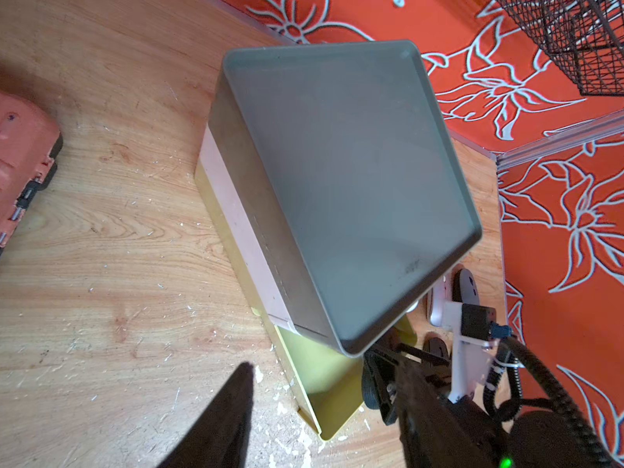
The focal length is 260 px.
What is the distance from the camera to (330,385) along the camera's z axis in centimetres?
39.9

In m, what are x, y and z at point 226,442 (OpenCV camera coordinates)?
(-0.023, 0.053, 0.074)

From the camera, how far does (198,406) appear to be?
0.32 metres

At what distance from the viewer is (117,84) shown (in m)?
0.32

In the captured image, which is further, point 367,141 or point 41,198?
point 41,198

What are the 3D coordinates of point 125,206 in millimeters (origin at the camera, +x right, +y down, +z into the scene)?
(-211, -30, 308)

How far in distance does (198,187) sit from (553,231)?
0.83 meters

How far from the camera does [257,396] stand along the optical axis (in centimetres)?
35.0

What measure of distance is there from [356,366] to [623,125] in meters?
0.77

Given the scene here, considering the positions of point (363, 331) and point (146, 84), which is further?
point (146, 84)

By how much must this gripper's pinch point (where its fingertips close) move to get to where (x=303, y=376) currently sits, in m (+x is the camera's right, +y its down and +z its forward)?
(-0.016, 0.143, 0.285)

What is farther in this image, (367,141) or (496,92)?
(496,92)

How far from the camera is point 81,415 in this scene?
10.71 inches

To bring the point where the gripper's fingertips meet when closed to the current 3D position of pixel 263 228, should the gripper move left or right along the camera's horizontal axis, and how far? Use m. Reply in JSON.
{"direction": "left", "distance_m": 0.041}

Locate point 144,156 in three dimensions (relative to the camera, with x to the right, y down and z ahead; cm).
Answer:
(-19.9, -8.7, 32.1)

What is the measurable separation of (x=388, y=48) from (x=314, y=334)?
0.24 meters

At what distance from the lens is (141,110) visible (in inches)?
12.81

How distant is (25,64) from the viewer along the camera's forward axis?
0.28m

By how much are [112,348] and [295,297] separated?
22.8 cm

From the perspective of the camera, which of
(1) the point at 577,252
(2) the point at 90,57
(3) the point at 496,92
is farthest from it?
(1) the point at 577,252

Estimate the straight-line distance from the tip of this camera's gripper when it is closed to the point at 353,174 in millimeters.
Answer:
137

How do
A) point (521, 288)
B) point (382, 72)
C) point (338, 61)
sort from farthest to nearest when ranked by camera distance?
point (521, 288)
point (382, 72)
point (338, 61)

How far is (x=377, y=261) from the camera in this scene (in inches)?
7.77

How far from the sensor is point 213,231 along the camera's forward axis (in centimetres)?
34.8

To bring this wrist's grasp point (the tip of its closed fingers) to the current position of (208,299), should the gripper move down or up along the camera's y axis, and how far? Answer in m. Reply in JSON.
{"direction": "down", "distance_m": 0.028}

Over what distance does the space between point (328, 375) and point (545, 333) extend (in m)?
0.62

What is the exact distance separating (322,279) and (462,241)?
163 millimetres
